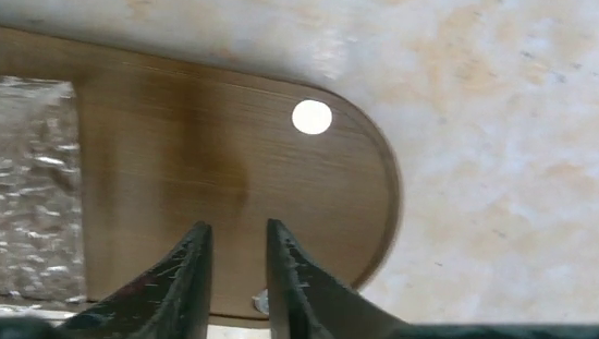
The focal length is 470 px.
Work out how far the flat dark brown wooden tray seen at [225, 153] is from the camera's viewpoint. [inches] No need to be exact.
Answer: 7 in.
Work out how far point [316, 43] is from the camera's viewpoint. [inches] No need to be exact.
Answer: 7 in.
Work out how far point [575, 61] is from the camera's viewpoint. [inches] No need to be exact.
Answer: 8 in.
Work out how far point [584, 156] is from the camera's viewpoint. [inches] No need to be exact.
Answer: 9 in.
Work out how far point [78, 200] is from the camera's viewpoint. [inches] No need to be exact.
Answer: 6 in.
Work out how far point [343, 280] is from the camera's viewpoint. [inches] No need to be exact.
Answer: 4 in.
